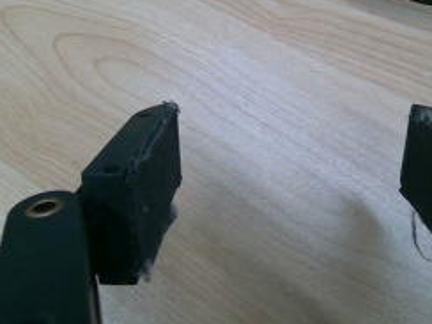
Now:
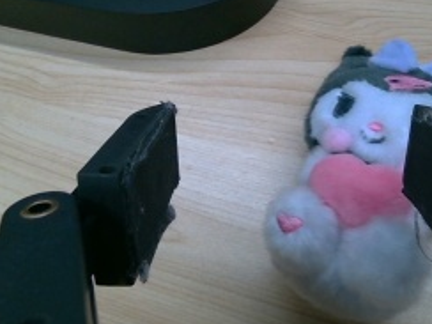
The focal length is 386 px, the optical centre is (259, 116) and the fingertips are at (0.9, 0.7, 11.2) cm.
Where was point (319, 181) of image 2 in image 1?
out of view
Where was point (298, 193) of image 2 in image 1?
out of view
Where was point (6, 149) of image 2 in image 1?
[223, 90]
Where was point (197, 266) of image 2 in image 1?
out of view
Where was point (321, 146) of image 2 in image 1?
out of view
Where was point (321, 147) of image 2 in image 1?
out of view
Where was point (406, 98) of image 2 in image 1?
out of view
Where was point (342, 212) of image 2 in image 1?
out of view
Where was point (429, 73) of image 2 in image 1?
out of view
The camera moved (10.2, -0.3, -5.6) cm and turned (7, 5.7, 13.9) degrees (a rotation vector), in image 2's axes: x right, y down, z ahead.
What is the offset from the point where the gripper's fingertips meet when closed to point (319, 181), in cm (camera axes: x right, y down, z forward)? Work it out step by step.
Match in image 1: out of view, so can't triangulate
Depth by eye ≈ 12.2 cm
Right of the camera = (x - centre x) * depth / focal length = (319 - 259) * 12.2 / 386 = 1.9 cm
Down from the camera = (y - centre y) * depth / focal length = (181 - 116) * 12.2 / 386 = 2.1 cm
Offset = (right, down, depth) - fingertips = (1.9, 2.1, 12.2) - (0.9, 0.7, 11.2) = (1.0, 1.4, 1.0) cm
Would closing now pinch that exact spot? maybe
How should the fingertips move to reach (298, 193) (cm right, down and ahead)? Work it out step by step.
Match in image 1: out of view, so can't triangulate
Depth by eye ≈ 12.0 cm
Right of the camera = (x - centre x) * depth / focal length = (298 - 259) * 12.0 / 386 = 1.2 cm
Down from the camera = (y - centre y) * depth / focal length = (193 - 116) * 12.0 / 386 = 2.4 cm
Offset = (right, down, depth) - fingertips = (1.2, 2.4, 12.0) - (0.9, 0.7, 11.2) = (0.3, 1.7, 0.8) cm
Would closing now pinch that exact spot? no
